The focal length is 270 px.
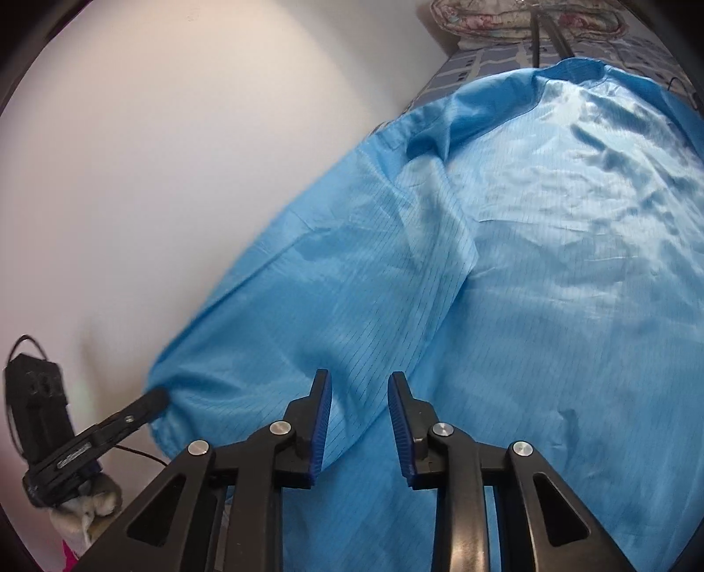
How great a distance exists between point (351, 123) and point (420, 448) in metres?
0.524

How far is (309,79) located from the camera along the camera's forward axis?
0.345 metres

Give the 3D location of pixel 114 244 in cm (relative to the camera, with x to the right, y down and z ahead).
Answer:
(-27.2, -6.7, 23.2)

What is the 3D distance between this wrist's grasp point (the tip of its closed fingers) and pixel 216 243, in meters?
0.292

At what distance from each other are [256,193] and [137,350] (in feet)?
0.902

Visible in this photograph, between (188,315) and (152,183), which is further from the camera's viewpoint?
(188,315)

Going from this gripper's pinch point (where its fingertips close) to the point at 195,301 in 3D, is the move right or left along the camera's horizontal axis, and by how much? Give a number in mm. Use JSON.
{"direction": "left", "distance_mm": 202}

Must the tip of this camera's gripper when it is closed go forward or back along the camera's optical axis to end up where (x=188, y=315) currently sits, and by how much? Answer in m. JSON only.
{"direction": "forward", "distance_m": 0.196}

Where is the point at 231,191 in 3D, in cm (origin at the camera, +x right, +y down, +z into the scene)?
(-15.5, -15.0, 32.8)

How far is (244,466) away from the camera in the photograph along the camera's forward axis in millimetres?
63

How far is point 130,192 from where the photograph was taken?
0.229 m

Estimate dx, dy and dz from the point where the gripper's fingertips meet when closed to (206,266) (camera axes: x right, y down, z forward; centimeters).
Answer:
(-18.6, -8.3, 20.2)

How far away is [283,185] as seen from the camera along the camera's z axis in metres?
0.381

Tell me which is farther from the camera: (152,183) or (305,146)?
(305,146)

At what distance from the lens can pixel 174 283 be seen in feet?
0.996

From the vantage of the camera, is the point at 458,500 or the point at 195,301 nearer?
the point at 458,500

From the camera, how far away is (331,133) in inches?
16.27

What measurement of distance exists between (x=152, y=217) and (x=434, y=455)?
1.168ft

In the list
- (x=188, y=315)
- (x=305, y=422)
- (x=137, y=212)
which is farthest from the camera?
(x=188, y=315)

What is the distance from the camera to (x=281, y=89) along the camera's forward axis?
1.056ft

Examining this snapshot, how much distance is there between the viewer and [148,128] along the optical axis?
21.6cm

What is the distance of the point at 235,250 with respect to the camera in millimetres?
356

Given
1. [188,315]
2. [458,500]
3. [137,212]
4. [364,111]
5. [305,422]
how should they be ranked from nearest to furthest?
[458,500] → [305,422] → [137,212] → [188,315] → [364,111]

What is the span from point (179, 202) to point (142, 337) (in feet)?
0.594

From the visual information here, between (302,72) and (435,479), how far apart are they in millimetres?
517

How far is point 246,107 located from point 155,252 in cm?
23.7

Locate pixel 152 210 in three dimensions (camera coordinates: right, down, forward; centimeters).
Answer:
(-23.3, -11.1, 25.8)
